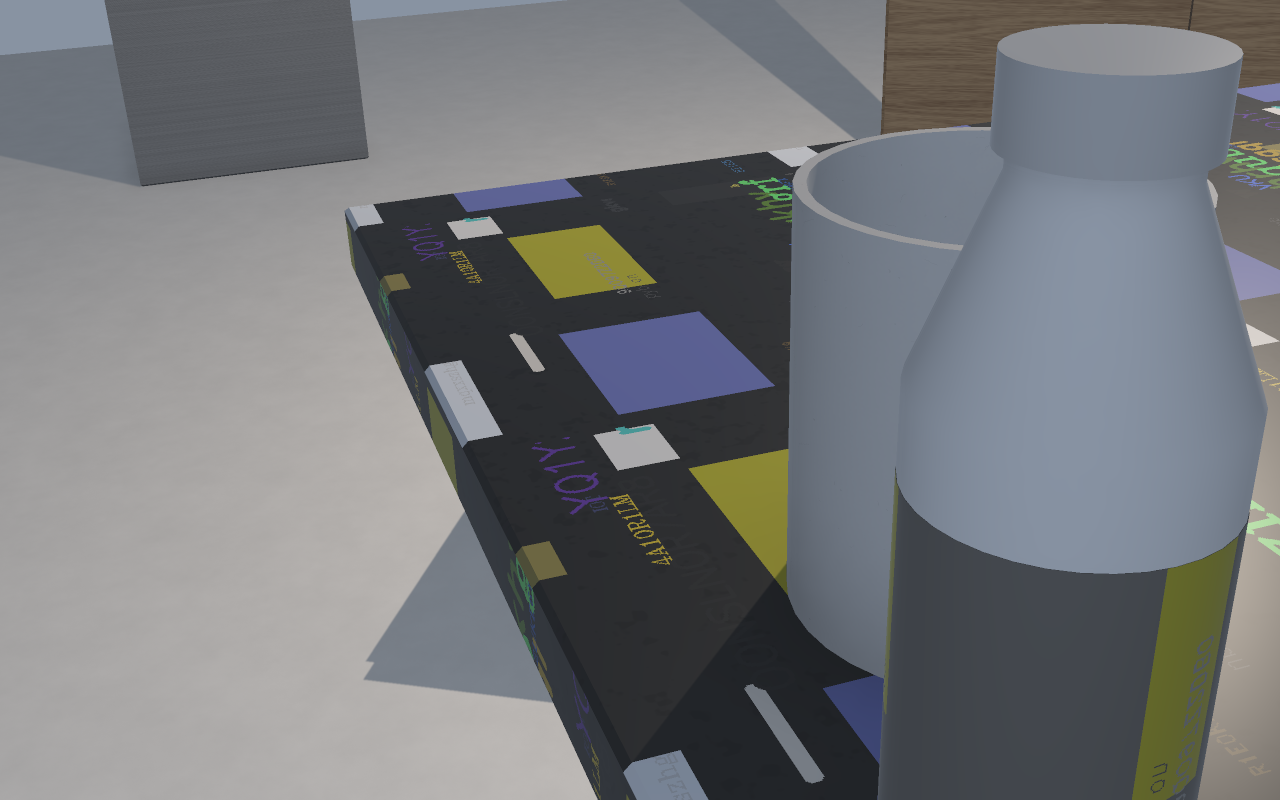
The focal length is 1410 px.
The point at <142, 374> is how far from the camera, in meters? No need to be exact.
Close to 2.11 m.
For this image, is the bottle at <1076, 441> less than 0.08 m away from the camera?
no
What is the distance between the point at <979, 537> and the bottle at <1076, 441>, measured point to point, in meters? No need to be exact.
Roughly 0.02 m.
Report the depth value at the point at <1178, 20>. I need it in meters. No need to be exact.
Maybe 1.32 m.
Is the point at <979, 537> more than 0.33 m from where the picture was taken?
no
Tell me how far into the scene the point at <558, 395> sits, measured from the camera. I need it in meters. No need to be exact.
It's about 0.46 m away.
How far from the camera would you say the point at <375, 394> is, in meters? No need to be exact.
It's roughly 2.02 m from the lens.
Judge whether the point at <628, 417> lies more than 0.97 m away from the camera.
no
